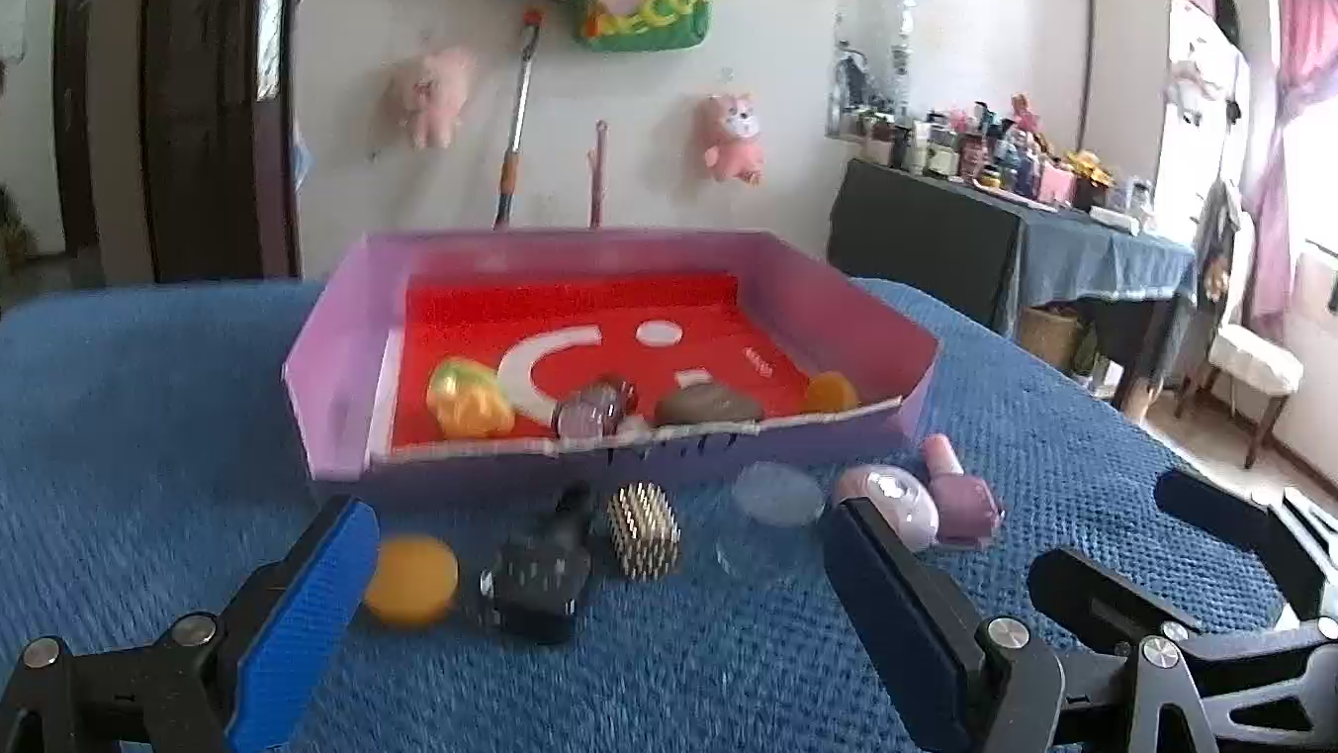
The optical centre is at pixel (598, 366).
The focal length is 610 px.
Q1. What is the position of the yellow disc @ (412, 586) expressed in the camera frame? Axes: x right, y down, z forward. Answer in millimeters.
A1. (-64, 87, 193)

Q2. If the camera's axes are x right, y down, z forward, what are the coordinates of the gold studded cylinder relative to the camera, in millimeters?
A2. (18, 72, 224)

